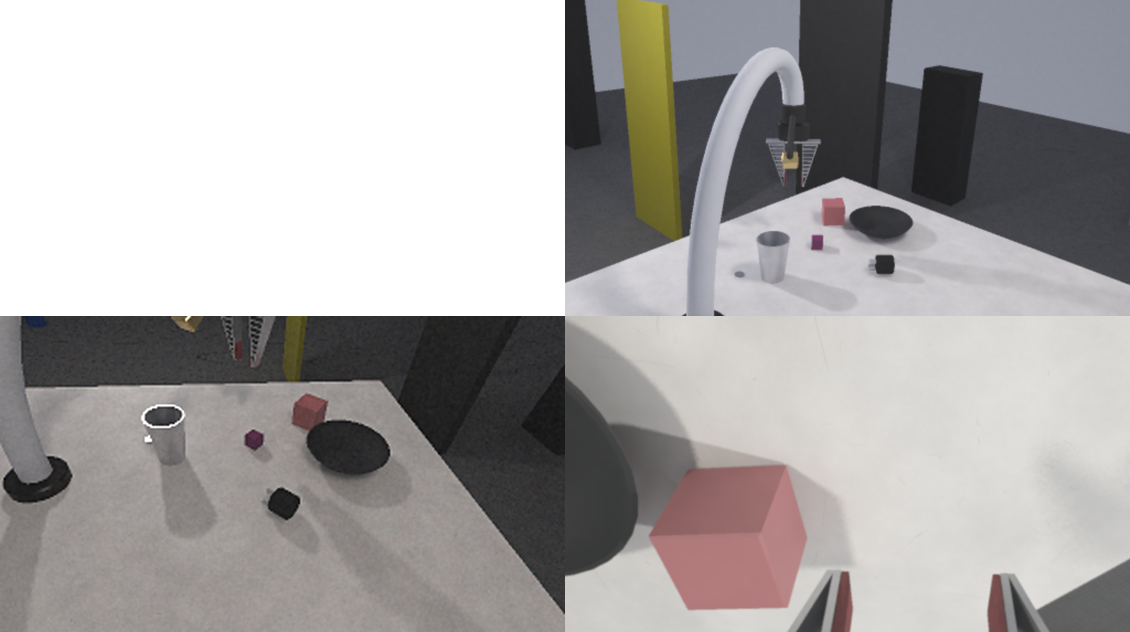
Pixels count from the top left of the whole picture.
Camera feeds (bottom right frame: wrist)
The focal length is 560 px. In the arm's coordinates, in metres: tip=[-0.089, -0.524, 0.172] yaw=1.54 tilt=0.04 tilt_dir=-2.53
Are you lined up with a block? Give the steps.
Block: at (732, 538)
Where the gripper would land: (931, 356)
Gap right in the picture ≈ -0.086 m
Gap up in the picture ≈ -0.066 m
Picture right, in the arm's axes = (cos(yaw), sin(yaw)) = (cos(1.54), sin(1.54)) = (0.031, 1.000)
Picture up, in the arm's axes = (-sin(yaw), cos(yaw)) = (-1.000, 0.031)
Move = gap right * picture right + gap up * picture up = -0.086 * (0.031, 1.000) + (-0.066) * (-1.000, 0.031) = (0.063, -0.088) m
New position = tip + move = (-0.089, -0.524) + (0.063, -0.088) = (-0.026, -0.612) m
Length of the move = sqrt(0.063^2 + (-0.088)^2) = 0.108 m
Lined up (within 0.02 m)? 0.108 >= 0.02, so no
